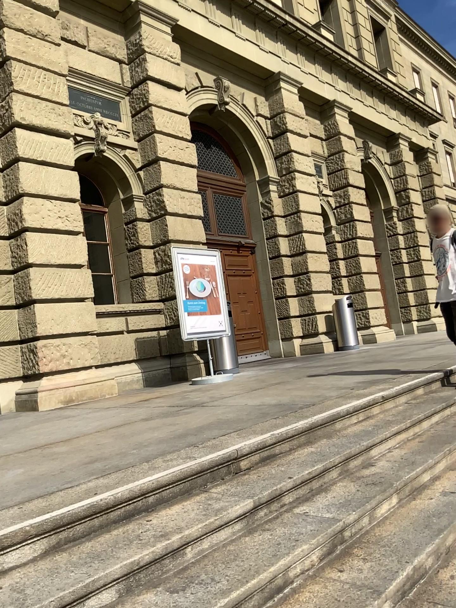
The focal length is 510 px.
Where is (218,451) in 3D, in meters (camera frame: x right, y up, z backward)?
(-0.05, -0.86, -2.83)

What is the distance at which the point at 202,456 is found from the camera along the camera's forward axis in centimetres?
271

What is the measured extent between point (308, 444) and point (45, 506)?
171cm

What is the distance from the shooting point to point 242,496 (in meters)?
2.43

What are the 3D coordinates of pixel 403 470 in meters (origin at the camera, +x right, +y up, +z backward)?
(1.03, -1.00, -2.94)

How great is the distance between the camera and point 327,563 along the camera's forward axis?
2.16 meters

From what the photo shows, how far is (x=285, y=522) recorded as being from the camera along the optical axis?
2.34 metres

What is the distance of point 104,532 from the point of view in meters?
2.08

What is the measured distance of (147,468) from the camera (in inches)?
98.6

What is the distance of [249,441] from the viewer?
3.10m

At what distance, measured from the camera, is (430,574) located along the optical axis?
215 centimetres

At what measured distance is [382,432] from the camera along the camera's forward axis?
348 centimetres

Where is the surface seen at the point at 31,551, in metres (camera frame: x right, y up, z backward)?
(-0.73, -0.95, -1.89)

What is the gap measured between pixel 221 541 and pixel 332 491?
30.7 inches
